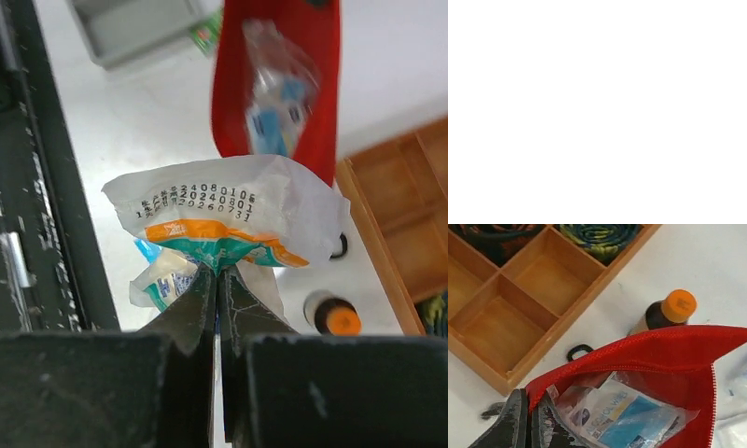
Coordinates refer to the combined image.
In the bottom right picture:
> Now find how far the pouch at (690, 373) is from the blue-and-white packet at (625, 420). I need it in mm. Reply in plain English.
The 3D distance between the blue-and-white packet at (625, 420) and the pouch at (690, 373) comes to 43 millimeters.
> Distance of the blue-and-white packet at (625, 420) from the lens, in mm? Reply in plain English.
The blue-and-white packet at (625, 420) is at a depth of 218 millimeters.
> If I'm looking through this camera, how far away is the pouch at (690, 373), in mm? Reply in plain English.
The camera depth at the pouch at (690, 373) is 214 millimeters.
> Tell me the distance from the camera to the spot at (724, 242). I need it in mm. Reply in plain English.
From the lens, the spot at (724, 242) is about 568 millimeters away.
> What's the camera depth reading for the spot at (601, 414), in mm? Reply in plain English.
The camera is separated from the spot at (601, 414) by 218 millimeters.
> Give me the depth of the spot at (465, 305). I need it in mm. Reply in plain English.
The z-distance from the camera to the spot at (465, 305) is 380 millimeters.
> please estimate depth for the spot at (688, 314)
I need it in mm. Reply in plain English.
The depth of the spot at (688, 314) is 378 millimeters.
